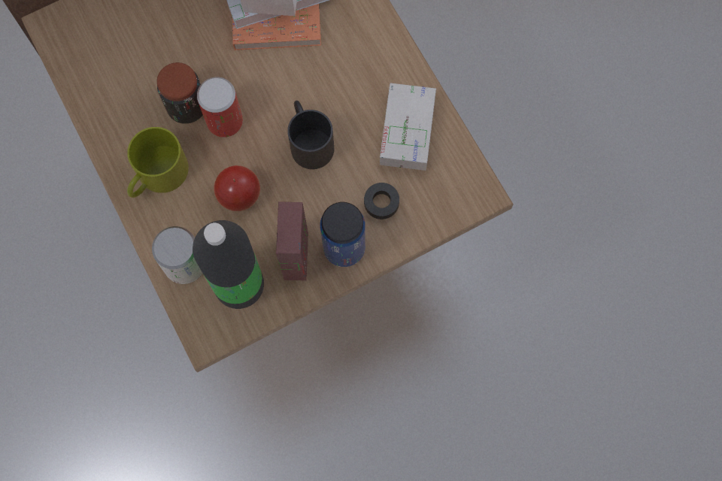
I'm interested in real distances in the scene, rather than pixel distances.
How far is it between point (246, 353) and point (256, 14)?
0.843 metres

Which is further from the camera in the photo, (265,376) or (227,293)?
(265,376)

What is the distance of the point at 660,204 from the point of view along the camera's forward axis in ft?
8.313

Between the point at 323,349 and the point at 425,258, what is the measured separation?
0.321 m

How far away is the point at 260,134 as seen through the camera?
1.925 meters

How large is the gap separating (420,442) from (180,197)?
2.797 feet

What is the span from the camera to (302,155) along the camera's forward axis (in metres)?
1.844

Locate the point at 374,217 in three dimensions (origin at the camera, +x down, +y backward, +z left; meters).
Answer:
(-0.041, -1.876, -0.025)

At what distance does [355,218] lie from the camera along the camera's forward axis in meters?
1.718

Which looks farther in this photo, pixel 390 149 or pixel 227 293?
pixel 390 149

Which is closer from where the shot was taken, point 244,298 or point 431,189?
point 244,298

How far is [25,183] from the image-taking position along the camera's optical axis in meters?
2.558

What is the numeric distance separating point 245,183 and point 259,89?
22.0 cm

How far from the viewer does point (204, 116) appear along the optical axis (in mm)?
1860

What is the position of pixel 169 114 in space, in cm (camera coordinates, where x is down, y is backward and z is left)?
(-22.7, -191.3, 34.5)

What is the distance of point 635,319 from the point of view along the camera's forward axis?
2455mm

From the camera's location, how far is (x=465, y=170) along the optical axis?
1.903 metres

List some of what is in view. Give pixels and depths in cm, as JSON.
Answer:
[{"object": "mug", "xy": [310, 137], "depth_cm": 191.8}]
